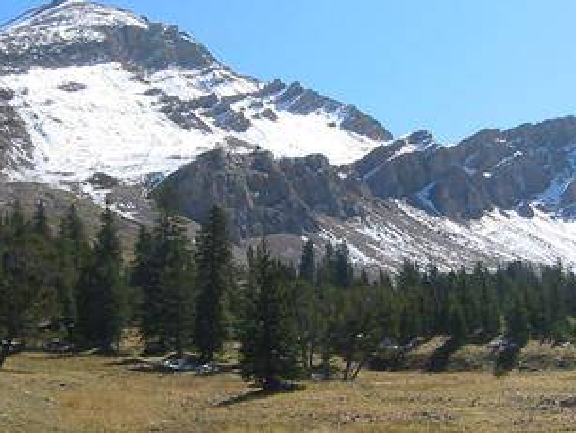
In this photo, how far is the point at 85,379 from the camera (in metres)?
70.3

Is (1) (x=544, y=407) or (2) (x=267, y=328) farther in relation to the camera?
(2) (x=267, y=328)

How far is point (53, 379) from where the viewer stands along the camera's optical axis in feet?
214

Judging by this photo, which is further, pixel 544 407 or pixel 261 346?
pixel 261 346

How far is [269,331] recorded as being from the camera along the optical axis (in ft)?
228

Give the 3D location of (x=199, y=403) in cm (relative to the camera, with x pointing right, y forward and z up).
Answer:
(-635, 5903, -1333)

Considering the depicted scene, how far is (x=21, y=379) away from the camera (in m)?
60.0

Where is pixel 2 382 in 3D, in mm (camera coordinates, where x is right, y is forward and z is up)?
(-17962, 51550, -10467)

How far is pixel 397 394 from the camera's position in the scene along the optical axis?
64511mm

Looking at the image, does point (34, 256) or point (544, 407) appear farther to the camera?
point (34, 256)

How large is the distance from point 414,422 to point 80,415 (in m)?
18.4

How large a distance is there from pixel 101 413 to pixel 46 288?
92.9 feet

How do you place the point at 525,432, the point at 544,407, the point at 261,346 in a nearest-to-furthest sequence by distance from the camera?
the point at 525,432 → the point at 544,407 → the point at 261,346

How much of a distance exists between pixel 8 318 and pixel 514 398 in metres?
41.6

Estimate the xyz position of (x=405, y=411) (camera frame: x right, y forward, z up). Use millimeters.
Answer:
(6906, 49696, -11543)

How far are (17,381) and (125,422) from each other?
16.0 meters

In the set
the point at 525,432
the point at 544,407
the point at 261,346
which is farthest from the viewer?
the point at 261,346

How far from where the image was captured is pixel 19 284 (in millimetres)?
71738

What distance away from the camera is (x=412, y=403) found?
56.1m

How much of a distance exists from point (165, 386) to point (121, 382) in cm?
378

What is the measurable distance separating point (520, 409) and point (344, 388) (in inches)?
891

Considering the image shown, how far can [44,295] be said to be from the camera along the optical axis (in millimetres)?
73371

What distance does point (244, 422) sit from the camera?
4496cm
